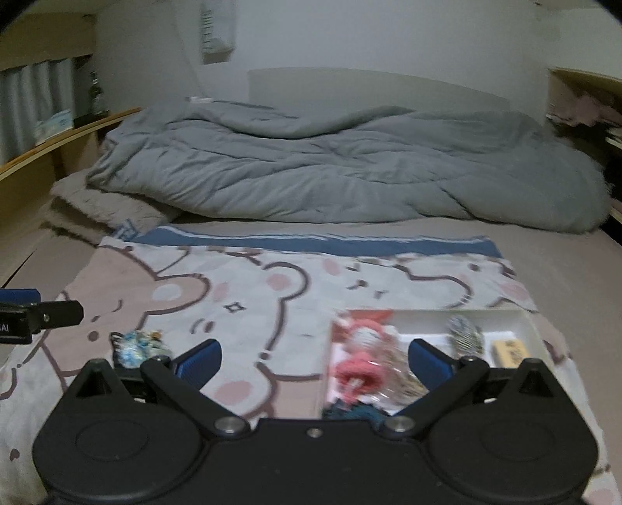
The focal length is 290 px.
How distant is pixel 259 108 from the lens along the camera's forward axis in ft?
3.290

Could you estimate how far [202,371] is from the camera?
103mm

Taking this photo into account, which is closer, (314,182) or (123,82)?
(314,182)

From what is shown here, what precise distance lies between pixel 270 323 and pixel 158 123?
2.745ft

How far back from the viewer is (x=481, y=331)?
374mm

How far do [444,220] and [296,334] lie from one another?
54.3cm

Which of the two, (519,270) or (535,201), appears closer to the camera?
(519,270)

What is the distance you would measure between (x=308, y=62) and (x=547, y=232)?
107.4 cm

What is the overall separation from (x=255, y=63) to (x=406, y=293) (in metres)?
1.080

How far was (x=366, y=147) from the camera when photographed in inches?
33.65

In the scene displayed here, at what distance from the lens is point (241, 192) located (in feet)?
2.336

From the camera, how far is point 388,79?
3.144ft

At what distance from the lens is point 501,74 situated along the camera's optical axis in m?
0.872

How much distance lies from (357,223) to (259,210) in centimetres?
25.2

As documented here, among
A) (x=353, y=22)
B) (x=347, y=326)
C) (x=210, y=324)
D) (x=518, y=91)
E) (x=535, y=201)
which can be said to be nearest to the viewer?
(x=347, y=326)

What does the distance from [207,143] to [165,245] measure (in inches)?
15.07

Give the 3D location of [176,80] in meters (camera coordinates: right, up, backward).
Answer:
(-0.629, 0.845, -0.967)

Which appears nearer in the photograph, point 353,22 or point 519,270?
point 519,270

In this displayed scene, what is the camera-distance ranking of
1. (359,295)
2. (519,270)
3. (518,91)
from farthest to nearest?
(518,91)
(519,270)
(359,295)

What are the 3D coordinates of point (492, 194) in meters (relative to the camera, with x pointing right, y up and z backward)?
(0.501, 0.217, -0.701)

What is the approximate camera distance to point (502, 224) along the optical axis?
0.716m

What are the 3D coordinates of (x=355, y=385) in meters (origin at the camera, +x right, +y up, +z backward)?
(0.044, -0.137, -0.322)

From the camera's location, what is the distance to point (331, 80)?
38.58 inches
